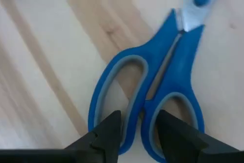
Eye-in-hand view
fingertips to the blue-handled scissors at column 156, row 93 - 0.9 inches
